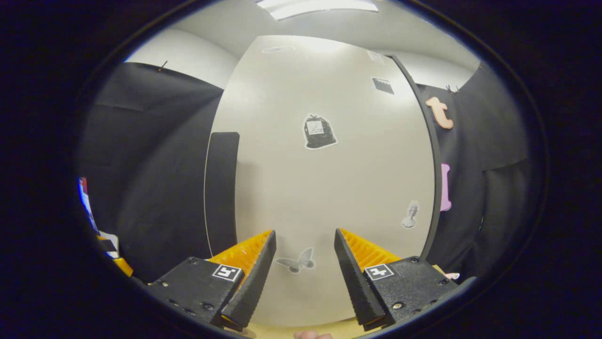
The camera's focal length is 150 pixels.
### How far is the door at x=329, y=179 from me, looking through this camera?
roughly 17.5cm

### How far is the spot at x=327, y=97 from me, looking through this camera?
roughly 19.2cm

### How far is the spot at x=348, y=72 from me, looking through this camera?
roughly 20.4cm

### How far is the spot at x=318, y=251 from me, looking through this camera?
roughly 16.2cm

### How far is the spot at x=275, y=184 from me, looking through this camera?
roughly 17.1cm

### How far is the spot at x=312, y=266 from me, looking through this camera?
roughly 15.8cm

